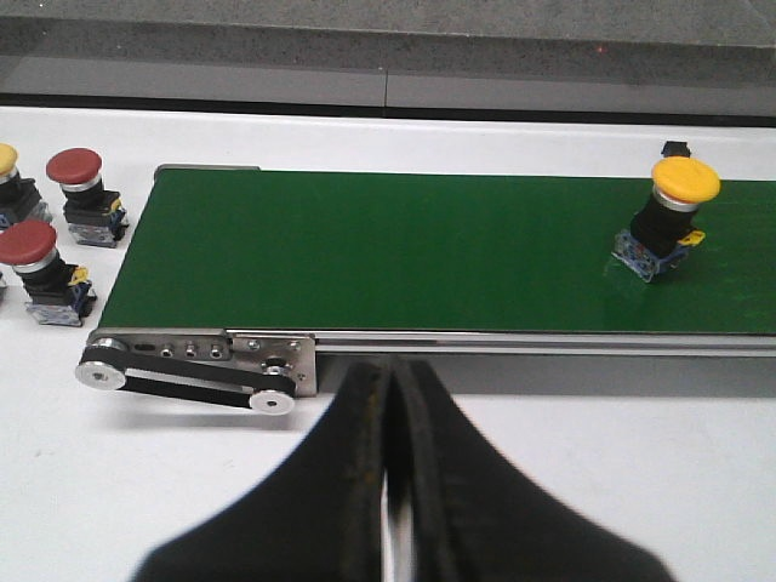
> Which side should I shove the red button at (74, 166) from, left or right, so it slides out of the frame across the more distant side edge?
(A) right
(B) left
(B)
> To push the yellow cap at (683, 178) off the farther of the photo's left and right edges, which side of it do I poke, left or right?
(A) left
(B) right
(B)
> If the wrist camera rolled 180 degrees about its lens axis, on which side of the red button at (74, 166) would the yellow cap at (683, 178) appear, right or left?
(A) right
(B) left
(B)
